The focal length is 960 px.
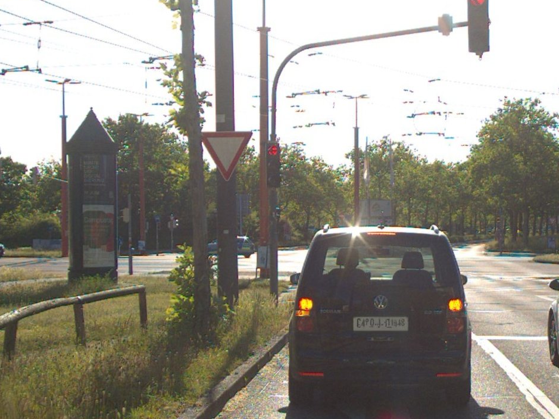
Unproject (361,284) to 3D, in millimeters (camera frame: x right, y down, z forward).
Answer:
(864, 755, 10112)

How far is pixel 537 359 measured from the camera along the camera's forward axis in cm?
1227

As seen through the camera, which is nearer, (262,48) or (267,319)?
(267,319)

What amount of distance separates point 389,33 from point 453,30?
1292 mm

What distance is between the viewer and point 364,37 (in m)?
18.2

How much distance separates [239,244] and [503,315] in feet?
161

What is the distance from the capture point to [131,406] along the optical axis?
7.94m

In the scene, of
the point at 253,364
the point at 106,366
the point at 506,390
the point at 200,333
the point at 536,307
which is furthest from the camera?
the point at 536,307

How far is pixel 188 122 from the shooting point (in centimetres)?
1311

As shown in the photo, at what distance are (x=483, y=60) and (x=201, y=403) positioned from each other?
11.2 meters

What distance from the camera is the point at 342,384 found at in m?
8.81

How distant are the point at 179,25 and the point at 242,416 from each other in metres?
6.39

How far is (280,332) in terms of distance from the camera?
14.1 m

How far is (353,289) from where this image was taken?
27.7 ft

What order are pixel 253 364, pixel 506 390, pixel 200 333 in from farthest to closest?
pixel 200 333
pixel 253 364
pixel 506 390

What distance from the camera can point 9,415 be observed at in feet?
21.3

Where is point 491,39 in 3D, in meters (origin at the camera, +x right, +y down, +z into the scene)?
(3.83, -2.94, 17.20)

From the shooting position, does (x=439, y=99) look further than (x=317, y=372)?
Yes

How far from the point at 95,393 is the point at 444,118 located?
3034 cm

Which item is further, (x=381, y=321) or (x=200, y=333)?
(x=200, y=333)

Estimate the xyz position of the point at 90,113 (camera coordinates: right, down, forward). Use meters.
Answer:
(-6.00, -2.91, 31.80)

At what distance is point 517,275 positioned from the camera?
4008cm

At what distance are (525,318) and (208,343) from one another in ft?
27.2
